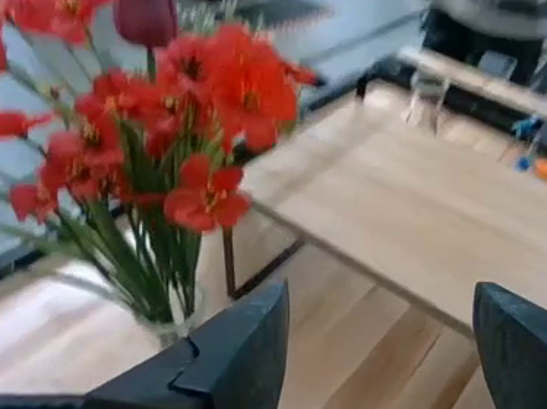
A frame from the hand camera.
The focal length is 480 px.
### Would pushing the orange flower at pixel (206, 205) to the right, as seen from the camera, move it toward the orange bloom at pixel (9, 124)?
no

### Held up as a printed transparency and seen from its reverse side, which side of the orange bloom would the orange flower at pixel (206, 205) be on, right or left?
left

